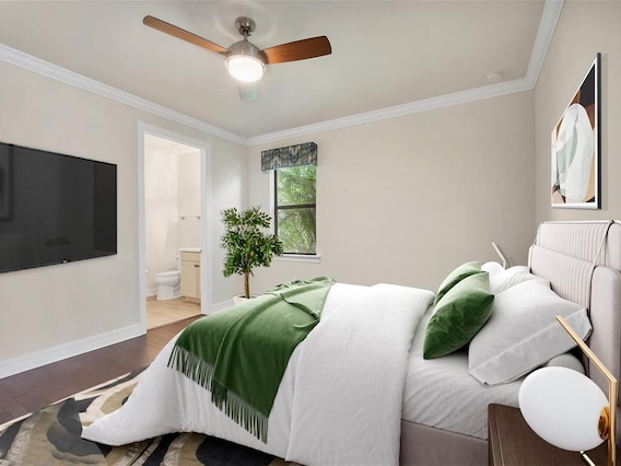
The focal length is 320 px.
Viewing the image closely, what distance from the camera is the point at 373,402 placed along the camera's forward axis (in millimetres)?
1306

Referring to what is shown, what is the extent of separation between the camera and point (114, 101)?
11.1 feet

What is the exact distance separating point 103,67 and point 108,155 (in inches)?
34.0

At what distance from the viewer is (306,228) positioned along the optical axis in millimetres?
4680

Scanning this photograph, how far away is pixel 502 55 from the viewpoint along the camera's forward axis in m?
2.61

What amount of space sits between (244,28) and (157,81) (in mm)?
1353

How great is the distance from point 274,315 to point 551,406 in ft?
4.51

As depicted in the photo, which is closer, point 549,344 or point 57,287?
point 549,344

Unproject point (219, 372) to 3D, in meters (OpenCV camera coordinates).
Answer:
(-0.45, 0.70, 1.61)

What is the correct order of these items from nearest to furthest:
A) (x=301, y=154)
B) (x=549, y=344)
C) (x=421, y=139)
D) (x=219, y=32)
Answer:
(x=549, y=344) < (x=219, y=32) < (x=421, y=139) < (x=301, y=154)

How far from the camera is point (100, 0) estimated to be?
206cm

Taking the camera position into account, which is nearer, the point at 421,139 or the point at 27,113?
the point at 27,113

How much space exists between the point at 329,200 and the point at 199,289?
8.11 ft

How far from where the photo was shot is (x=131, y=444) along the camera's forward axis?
69.1 inches

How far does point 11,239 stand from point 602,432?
3.65m

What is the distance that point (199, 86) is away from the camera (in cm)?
326

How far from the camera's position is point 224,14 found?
2.17 m

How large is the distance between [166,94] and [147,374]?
9.45 feet

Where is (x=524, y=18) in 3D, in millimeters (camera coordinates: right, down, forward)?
(1466, -1470, 2140)

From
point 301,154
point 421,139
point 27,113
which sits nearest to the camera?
point 27,113

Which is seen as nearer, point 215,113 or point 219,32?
point 219,32

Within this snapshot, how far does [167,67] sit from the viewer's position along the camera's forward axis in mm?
2867

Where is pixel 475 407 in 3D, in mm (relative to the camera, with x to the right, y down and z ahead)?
(623, 659, 1185)
